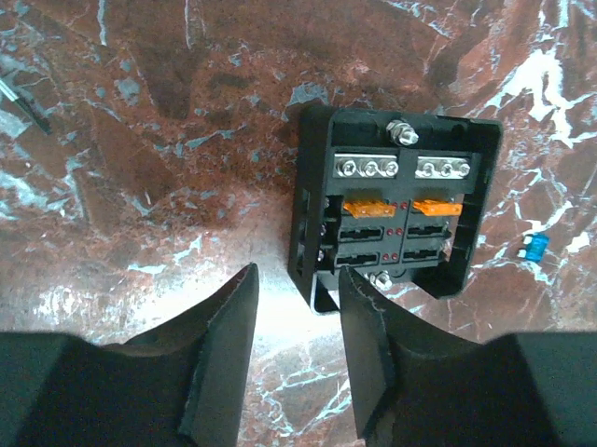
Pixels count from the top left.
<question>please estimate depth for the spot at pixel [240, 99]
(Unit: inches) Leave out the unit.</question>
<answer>5.8</answer>
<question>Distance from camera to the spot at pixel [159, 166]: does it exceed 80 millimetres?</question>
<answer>Yep.</answer>
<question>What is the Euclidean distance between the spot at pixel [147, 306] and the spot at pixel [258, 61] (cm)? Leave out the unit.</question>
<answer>11.7</answer>
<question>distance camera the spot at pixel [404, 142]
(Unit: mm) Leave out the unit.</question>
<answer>153</answer>
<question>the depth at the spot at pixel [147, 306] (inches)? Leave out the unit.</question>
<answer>6.5</answer>
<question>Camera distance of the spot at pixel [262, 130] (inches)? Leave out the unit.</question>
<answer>6.1</answer>
